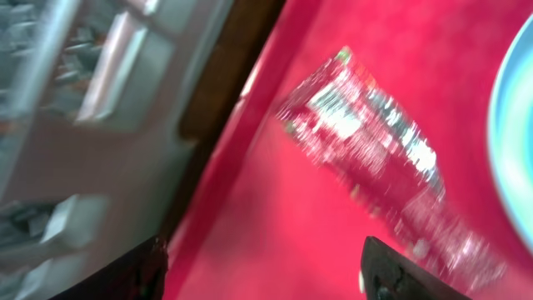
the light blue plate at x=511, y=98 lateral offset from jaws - Right 12.2 cm.
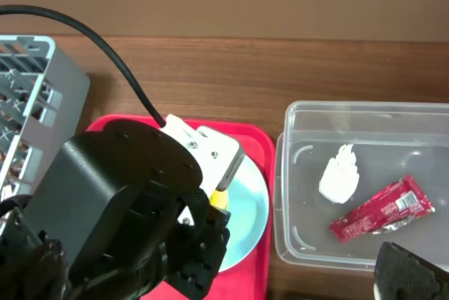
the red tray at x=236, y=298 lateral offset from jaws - Right 1.8 cm.
